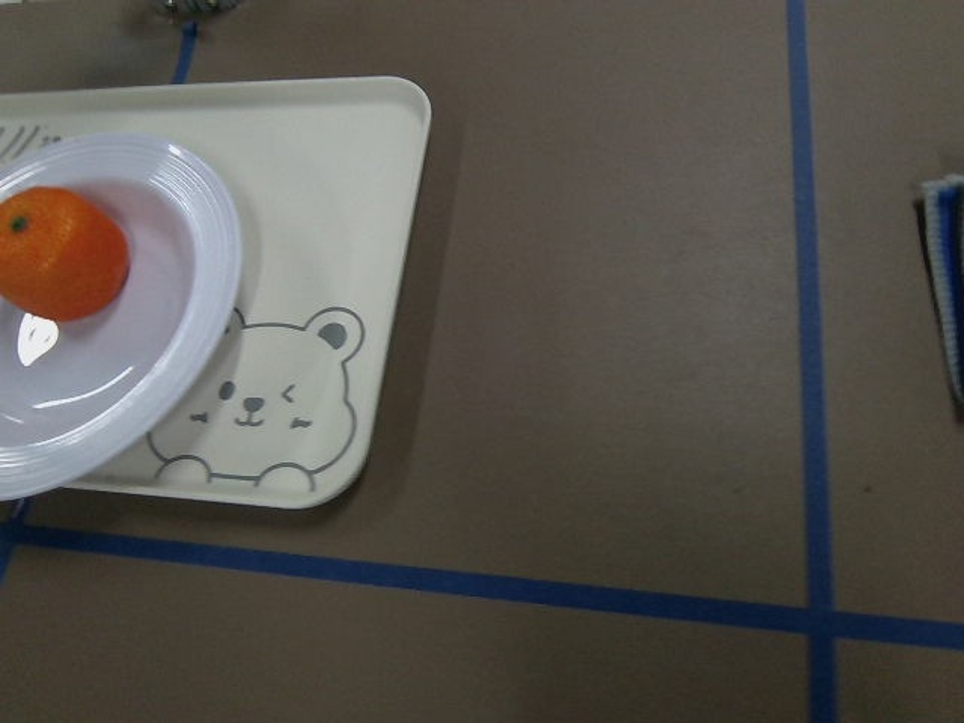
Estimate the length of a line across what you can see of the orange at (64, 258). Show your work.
Real size: about 7.2 cm
Edge pixels: (64, 189), (64, 320)
Apparent size = 320 - 189 = 131 px
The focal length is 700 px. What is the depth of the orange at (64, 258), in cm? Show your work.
Distance from the camera = focal length * real size / apparent size = 700 * 7.2 / 131 = 38.5 cm
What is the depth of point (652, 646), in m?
0.291
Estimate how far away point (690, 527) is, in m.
0.307
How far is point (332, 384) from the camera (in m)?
0.364
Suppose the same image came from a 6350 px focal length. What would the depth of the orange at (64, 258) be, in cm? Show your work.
Distance from the camera = focal length * real size / apparent size = 6350 * 7.2 / 131 = 349.0 cm
